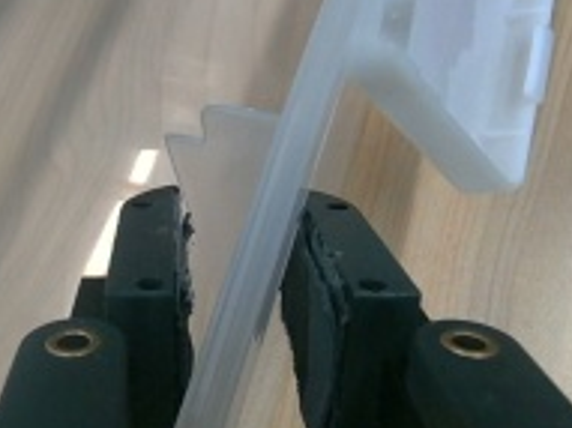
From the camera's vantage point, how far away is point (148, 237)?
9.6 centimetres

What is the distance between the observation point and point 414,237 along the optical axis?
0.194m

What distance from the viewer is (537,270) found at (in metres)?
0.189

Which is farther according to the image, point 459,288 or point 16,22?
point 16,22

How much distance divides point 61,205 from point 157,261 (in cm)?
12.4

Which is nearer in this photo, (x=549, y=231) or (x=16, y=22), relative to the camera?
(x=549, y=231)

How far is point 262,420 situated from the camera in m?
0.167

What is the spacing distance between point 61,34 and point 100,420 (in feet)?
0.688

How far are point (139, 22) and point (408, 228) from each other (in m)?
0.126

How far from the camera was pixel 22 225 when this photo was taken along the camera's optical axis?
0.647ft

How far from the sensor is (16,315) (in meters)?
0.182

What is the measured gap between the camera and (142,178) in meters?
0.206

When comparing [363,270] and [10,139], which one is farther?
[10,139]

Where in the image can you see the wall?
(259, 285)

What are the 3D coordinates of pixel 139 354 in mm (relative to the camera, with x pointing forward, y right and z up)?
(81, -19, -18)

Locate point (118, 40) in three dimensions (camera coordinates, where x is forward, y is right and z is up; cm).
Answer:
(23.7, -6.2, 6.4)

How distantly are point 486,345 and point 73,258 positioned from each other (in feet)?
0.469

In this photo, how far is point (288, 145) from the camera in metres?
0.103
